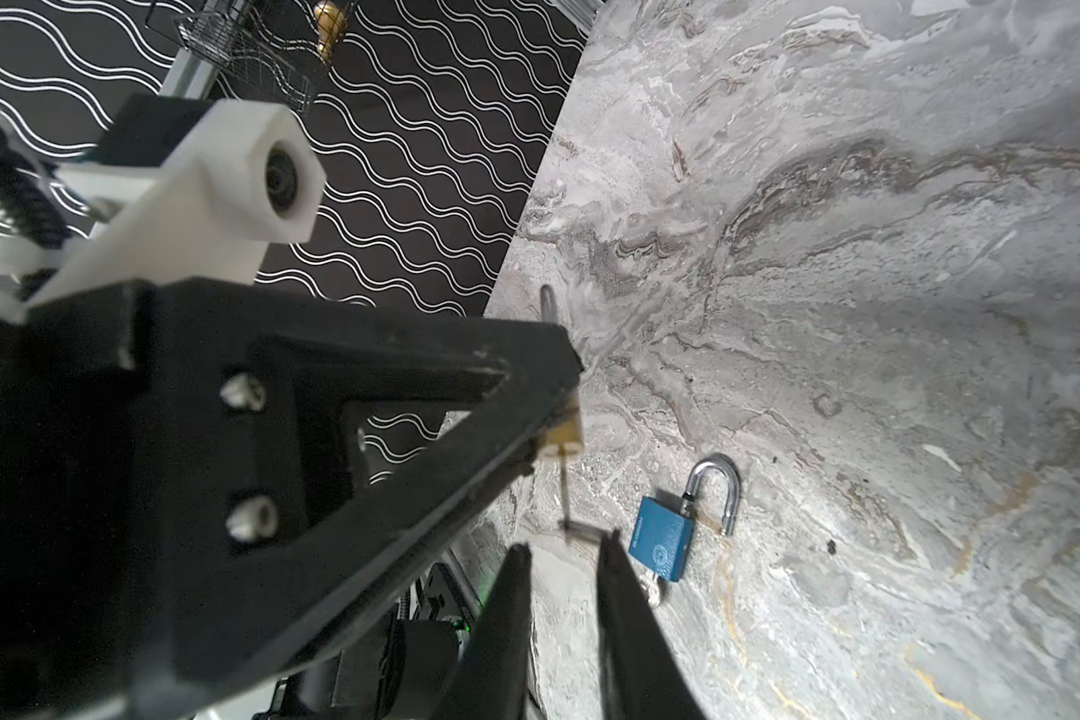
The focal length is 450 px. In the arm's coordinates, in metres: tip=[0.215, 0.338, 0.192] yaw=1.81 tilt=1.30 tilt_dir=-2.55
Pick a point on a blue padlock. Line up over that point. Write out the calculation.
Blue padlock: pixel (665, 530)
Spot straight below the gripper: (559, 567)
Gap right in the picture ~ -0.103 m (measured in the arm's xy plane; from this camera angle, the point appears right of the landing spot)
Gap up in the picture ~ 0.050 m
Picture right, in the arm's axes = (cos(yaw), sin(yaw)) = (cos(1.81), sin(1.81)) = (-0.237, 0.972)
Picture up, in the arm's axes = (-sin(yaw), cos(yaw)) = (-0.972, -0.237)
Move = gap right * picture right + gap up * picture up = -0.103 * (-0.237, 0.972) + 0.050 * (-0.972, -0.237) = (-0.024, -0.112) m
New position = tip + move = (0.215, 0.338) + (-0.024, -0.112) = (0.191, 0.226) m
Length of the move = sqrt((-0.024)**2 + (-0.112)**2) = 0.115 m
Already lined up (within 0.02 m)? 0.115 >= 0.02, so no
